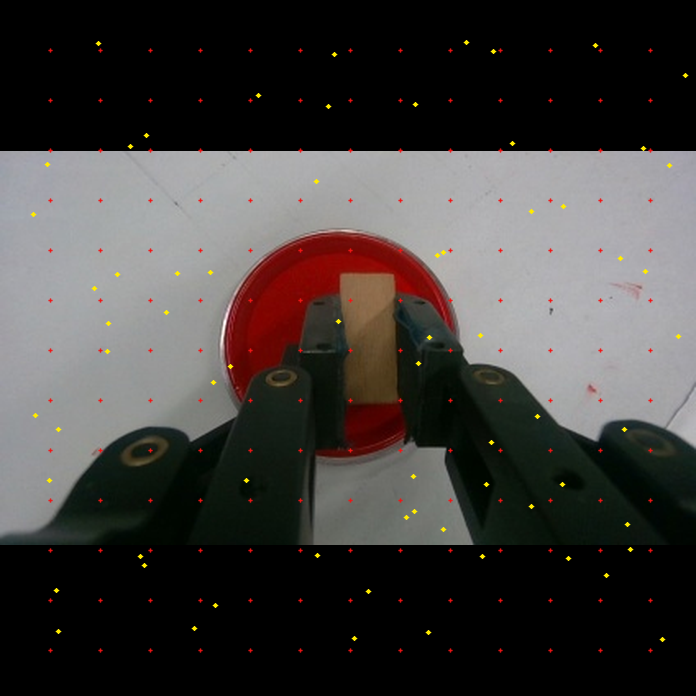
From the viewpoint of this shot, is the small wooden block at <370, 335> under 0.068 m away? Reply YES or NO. NO.
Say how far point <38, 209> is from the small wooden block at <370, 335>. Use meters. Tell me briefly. Between point <38, 209> and the small wooden block at <370, 335>, the distance is 0.146 m.
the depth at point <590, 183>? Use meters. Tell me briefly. The camera is separated from point <590, 183> by 0.144 m.
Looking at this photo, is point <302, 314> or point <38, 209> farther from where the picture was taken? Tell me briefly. Of point <302, 314> and point <38, 209>, the more remote from the camera is point <38, 209>.
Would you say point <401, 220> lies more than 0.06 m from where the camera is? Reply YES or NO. YES.
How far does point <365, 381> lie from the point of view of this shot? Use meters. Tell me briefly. From where the picture was taken, point <365, 381> is about 0.101 m away.
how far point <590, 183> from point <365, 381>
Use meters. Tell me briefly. Taking depth into account, point <590, 183> and point <365, 381> are 0.129 m apart.
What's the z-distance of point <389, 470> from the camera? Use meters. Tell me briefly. In this image, the depth of point <389, 470> is roughly 0.125 m.
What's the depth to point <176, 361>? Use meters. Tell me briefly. The camera is separated from point <176, 361> by 0.131 m.
